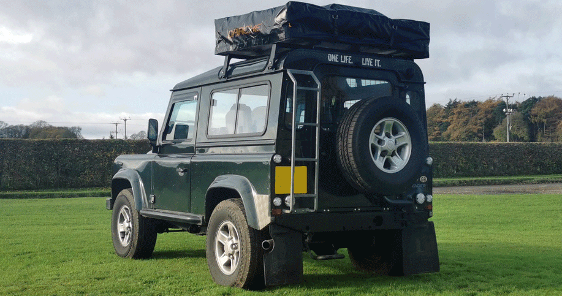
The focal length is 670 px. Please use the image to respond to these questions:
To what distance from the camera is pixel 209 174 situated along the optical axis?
7.44 metres

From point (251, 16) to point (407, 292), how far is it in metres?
3.29

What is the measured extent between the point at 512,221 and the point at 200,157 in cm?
907

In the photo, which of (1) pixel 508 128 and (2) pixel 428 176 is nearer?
(2) pixel 428 176

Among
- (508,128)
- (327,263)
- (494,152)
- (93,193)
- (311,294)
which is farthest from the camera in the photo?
(508,128)

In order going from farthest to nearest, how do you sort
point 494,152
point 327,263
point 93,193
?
point 494,152, point 93,193, point 327,263

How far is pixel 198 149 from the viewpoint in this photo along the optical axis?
26.4ft

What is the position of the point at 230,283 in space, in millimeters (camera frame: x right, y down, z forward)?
(-511, 1378, 6871)

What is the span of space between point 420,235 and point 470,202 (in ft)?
42.3

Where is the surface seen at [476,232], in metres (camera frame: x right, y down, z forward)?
(3.64, 1.58, 12.55)

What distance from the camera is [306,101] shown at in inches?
265

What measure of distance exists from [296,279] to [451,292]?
157 centimetres

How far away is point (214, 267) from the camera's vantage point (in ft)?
23.6

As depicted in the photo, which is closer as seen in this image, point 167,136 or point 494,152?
point 167,136

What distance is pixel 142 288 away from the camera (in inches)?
273

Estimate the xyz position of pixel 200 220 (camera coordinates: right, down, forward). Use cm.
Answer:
(-91, 82, 761)

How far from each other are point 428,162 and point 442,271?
151 centimetres

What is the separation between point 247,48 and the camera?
7.40 m

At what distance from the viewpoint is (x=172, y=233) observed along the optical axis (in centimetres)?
1272

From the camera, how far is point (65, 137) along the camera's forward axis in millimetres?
28279

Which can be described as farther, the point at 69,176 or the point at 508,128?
the point at 508,128

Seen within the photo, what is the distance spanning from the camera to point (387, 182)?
21.5 feet

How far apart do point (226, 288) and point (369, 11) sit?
3423mm
